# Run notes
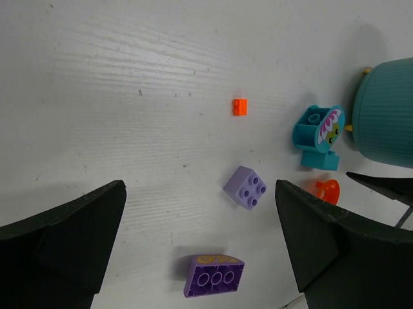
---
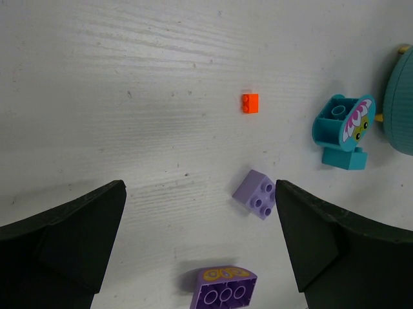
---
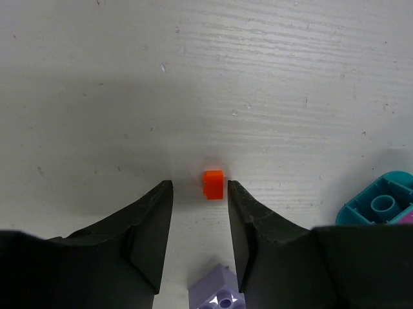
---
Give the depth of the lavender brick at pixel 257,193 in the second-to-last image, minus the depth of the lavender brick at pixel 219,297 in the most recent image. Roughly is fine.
60 millimetres
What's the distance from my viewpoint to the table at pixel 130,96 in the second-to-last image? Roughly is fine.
164 millimetres
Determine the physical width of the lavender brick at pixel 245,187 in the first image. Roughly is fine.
38 millimetres
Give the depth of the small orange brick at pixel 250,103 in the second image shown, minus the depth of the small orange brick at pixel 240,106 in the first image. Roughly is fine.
-35 millimetres
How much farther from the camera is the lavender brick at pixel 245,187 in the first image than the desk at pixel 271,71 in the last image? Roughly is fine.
110 millimetres
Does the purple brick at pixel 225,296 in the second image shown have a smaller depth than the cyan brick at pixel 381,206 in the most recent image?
no
